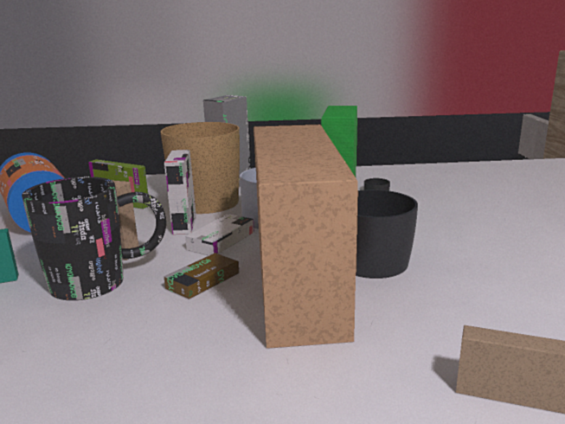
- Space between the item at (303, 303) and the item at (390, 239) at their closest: 0.4 centimeters
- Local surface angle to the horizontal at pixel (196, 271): 0 deg
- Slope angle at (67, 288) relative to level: 85 deg
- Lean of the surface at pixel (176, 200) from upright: 0 deg
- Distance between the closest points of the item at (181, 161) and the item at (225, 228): 2.5 centimeters
